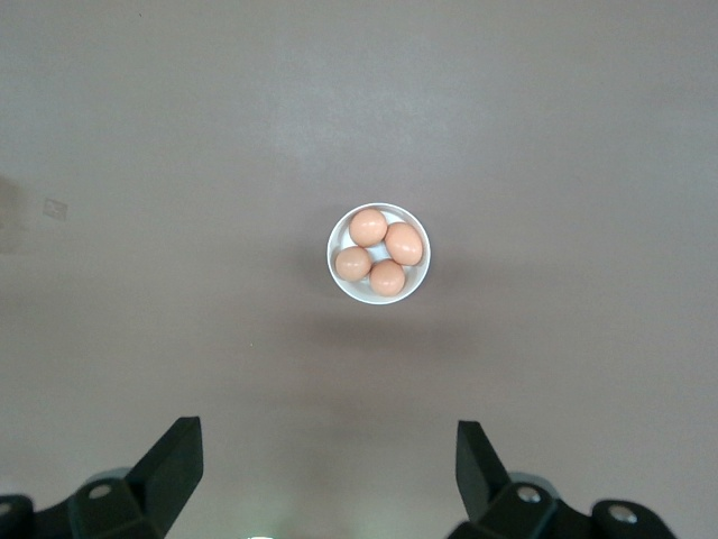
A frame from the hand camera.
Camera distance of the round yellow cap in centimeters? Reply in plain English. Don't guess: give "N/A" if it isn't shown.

N/A

